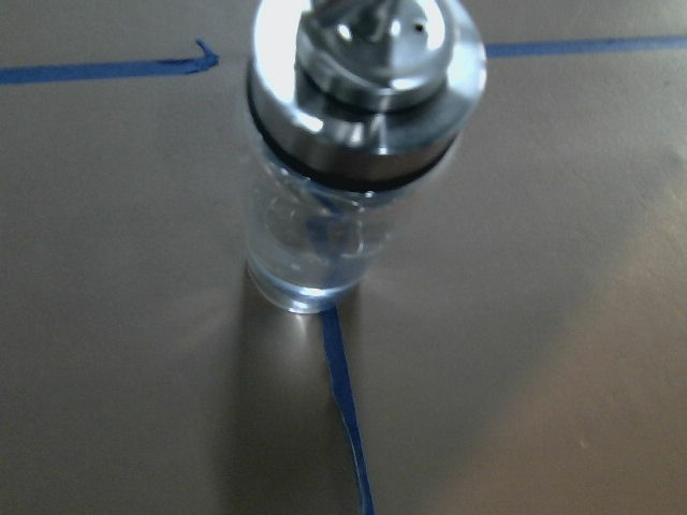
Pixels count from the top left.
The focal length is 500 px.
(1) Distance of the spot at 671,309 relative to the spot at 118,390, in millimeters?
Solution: approx. 308 mm
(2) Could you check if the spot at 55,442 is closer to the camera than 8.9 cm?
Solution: nope
